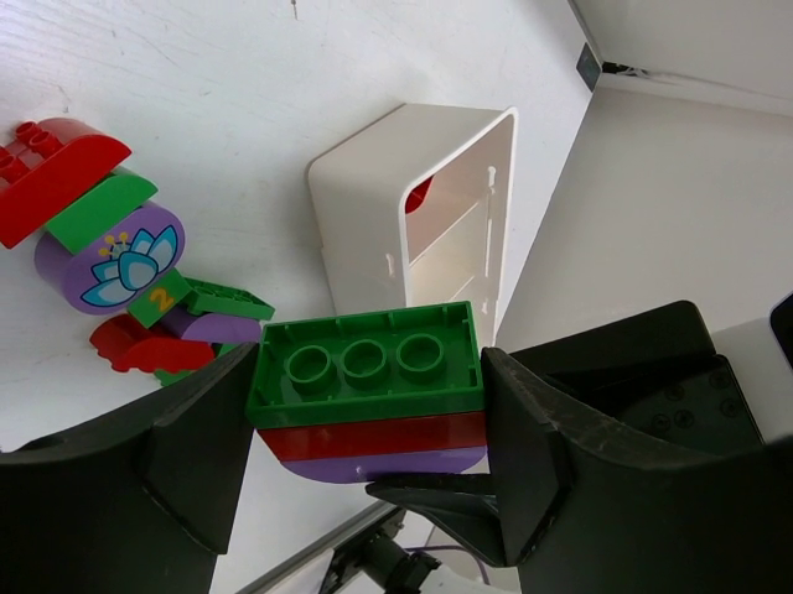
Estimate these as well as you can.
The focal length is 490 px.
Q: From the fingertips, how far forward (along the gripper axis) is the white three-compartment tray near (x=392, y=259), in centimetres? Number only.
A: 14.1
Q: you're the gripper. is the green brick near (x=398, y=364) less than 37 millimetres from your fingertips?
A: Yes.
